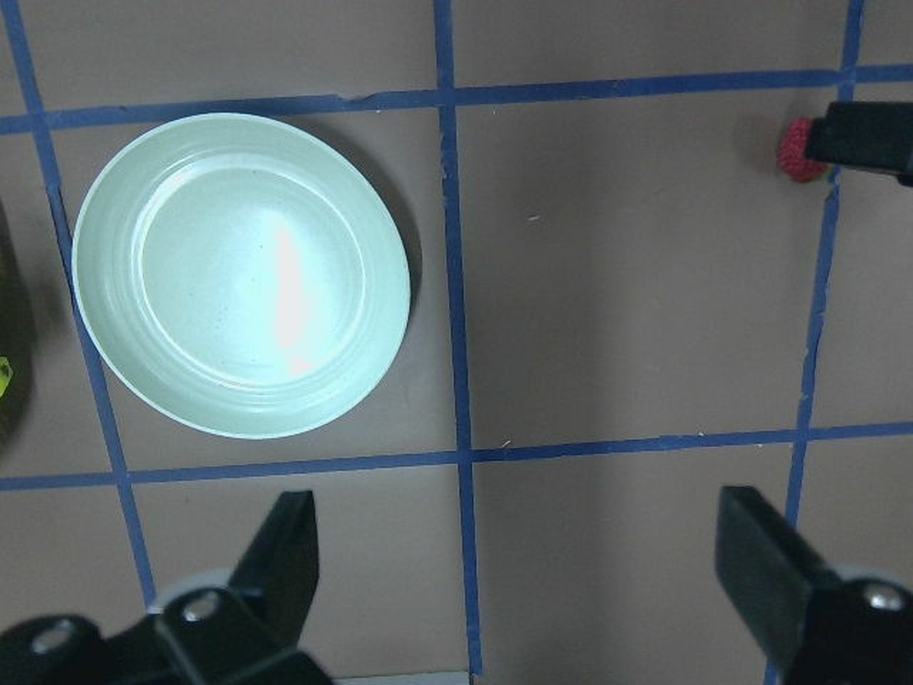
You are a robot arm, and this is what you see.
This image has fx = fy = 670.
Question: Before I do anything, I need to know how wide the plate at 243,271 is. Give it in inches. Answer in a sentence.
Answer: The estimated width of the plate at 243,271 is 7.8 in.

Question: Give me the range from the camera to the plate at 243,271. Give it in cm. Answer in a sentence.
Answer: The estimated depth of the plate at 243,271 from the camera is 41.7 cm.

